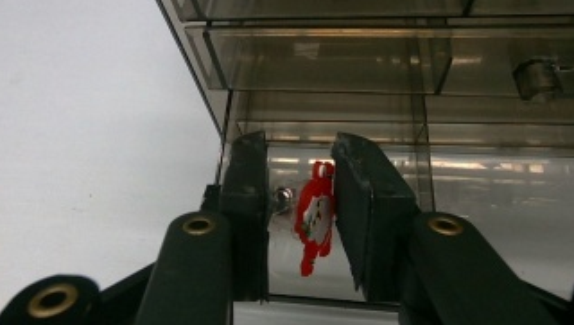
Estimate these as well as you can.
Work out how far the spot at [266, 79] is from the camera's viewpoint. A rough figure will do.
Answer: The spot at [266, 79] appears at a camera distance of 13 cm.
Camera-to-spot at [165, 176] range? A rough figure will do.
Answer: The z-distance from the camera to the spot at [165, 176] is 17 cm.
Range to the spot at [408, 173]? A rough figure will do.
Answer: The range from the camera to the spot at [408, 173] is 16 cm.
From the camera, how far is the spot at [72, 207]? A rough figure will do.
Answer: Looking through the camera, the spot at [72, 207] is about 17 cm away.
